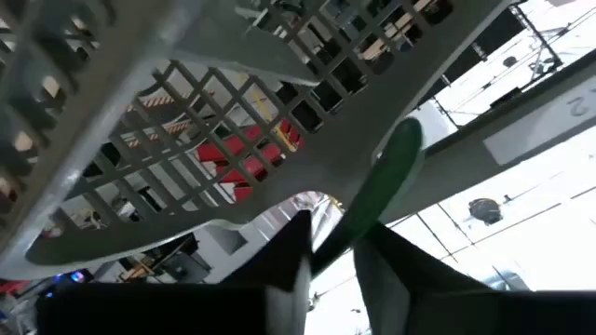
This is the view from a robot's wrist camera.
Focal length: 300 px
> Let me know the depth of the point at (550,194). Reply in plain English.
It's 2.67 meters away.
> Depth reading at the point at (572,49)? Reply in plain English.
Maybe 2.54 meters.
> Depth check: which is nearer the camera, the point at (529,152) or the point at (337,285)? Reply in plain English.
the point at (529,152)
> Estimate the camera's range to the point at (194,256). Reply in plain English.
3.64 meters.
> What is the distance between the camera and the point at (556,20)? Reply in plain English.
I'd say 2.59 meters.
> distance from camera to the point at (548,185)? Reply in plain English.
2.70 meters or so.
